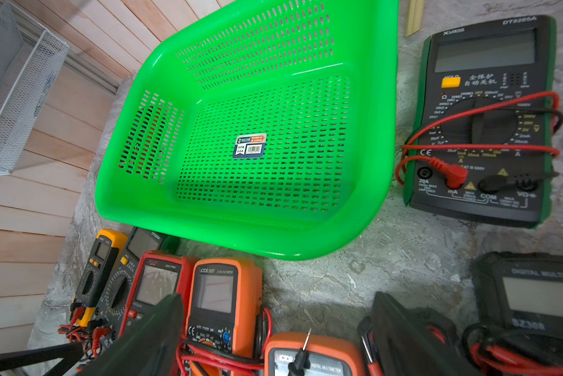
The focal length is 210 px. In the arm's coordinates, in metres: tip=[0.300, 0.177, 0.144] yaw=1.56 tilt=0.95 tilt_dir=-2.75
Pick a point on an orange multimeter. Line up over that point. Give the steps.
Orange multimeter: pixel (225, 303)
Spot straight below the gripper: (345, 291)
Error right in the image ≈ -0.106 m
Error up in the image ≈ -0.011 m
Image right, in the arm's axes = (cos(yaw), sin(yaw)) = (cos(1.56), sin(1.56)) = (0.011, 1.000)
Image up, in the arm's axes = (-sin(yaw), cos(yaw)) = (-1.000, 0.011)
Move = error right × image right + error up × image up = -0.106 × (0.011, 1.000) + (-0.011) × (-1.000, 0.011) = (0.010, -0.106) m
Goal = tip + move = (0.300, 0.177) + (0.010, -0.106) = (0.310, 0.071) m
Distance to move = √(0.010² + (-0.106)²) = 0.106 m
Lined up before moving (within 0.02 m)? 0.106 ≥ 0.02, so no
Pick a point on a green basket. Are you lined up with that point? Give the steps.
Green basket: pixel (285, 70)
Spot straight below the gripper: (345, 291)
Error right in the image ≈ -0.051 m
Error up in the image ≈ 0.273 m
Image right, in the arm's axes = (cos(yaw), sin(yaw)) = (cos(1.56), sin(1.56)) = (0.011, 1.000)
Image up, in the arm's axes = (-sin(yaw), cos(yaw)) = (-1.000, 0.011)
Move = error right × image right + error up × image up = -0.051 × (0.011, 1.000) + 0.273 × (-1.000, 0.011) = (-0.274, -0.048) m
Goal = tip + move = (0.300, 0.177) + (-0.274, -0.048) = (0.026, 0.129) m
Distance to move = √((-0.274)² + (-0.048)²) = 0.278 m
Lined up (within 0.02 m)? 0.278 ≥ 0.02, so no
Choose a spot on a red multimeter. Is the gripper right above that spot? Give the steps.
Red multimeter: pixel (164, 273)
Spot straight below the gripper: (345, 291)
Error right in the image ≈ -0.196 m
Error up in the image ≈ 0.014 m
Image right, in the arm's axes = (cos(yaw), sin(yaw)) = (cos(1.56), sin(1.56)) = (0.011, 1.000)
Image up, in the arm's axes = (-sin(yaw), cos(yaw)) = (-1.000, 0.011)
Move = error right × image right + error up × image up = -0.196 × (0.011, 1.000) + 0.014 × (-1.000, 0.011) = (-0.016, -0.196) m
Goal = tip + move = (0.300, 0.177) + (-0.016, -0.196) = (0.284, -0.019) m
Distance to move = √((-0.016)² + (-0.196)²) = 0.197 m
Lined up (within 0.02 m)? 0.197 ≥ 0.02, so no
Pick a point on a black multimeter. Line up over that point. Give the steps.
Black multimeter: pixel (487, 63)
Spot straight below the gripper: (345, 291)
Error right in the image ≈ 0.142 m
Error up in the image ≈ 0.169 m
Image right, in the arm's axes = (cos(yaw), sin(yaw)) = (cos(1.56), sin(1.56)) = (0.011, 1.000)
Image up, in the arm's axes = (-sin(yaw), cos(yaw)) = (-1.000, 0.011)
Move = error right × image right + error up × image up = 0.142 × (0.011, 1.000) + 0.169 × (-1.000, 0.011) = (-0.167, 0.144) m
Goal = tip + move = (0.300, 0.177) + (-0.167, 0.144) = (0.133, 0.321) m
Distance to move = √((-0.167)² + 0.144²) = 0.221 m
Lined up before moving (within 0.02 m)? 0.221 ≥ 0.02, so no
